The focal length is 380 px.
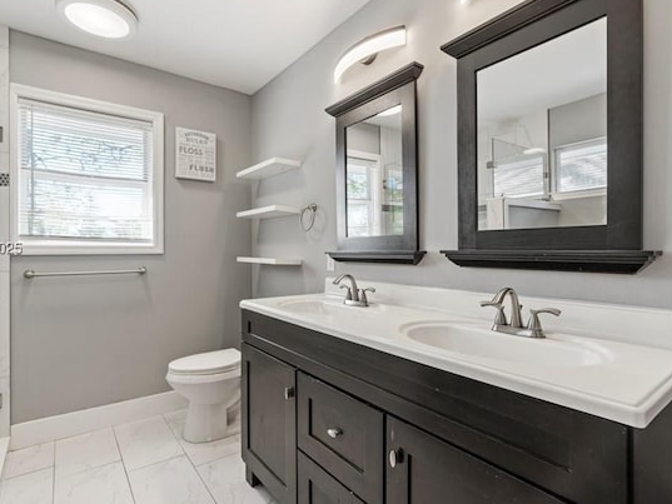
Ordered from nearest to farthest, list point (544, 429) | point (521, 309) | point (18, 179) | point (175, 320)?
1. point (544, 429)
2. point (521, 309)
3. point (18, 179)
4. point (175, 320)

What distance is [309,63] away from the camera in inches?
97.1

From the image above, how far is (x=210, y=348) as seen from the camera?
9.53 ft

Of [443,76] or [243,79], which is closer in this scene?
[443,76]

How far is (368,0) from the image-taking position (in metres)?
1.99

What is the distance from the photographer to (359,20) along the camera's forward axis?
2073mm

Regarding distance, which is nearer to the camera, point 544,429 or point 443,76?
point 544,429

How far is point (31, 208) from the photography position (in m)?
2.28

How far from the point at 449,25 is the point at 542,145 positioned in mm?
697

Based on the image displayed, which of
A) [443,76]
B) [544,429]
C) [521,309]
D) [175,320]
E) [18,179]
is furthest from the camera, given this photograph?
[175,320]

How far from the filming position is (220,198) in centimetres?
297

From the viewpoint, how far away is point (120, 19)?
1938mm

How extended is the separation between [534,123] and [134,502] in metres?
2.32

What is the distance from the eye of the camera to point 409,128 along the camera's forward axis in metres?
1.75

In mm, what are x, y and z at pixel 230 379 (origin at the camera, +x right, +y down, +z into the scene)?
(-639, 772, 2289)

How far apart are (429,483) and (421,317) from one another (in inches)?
23.7

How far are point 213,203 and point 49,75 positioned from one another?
4.12 feet

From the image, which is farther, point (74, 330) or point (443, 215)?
point (74, 330)

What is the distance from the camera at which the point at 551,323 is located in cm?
128

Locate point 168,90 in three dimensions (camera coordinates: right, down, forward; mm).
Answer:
(-1219, -1170, 2725)

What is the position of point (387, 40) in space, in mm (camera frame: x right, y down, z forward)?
(240, -999, 1806)

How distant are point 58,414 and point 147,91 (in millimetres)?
2206

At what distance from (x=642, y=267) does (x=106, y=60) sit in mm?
3076
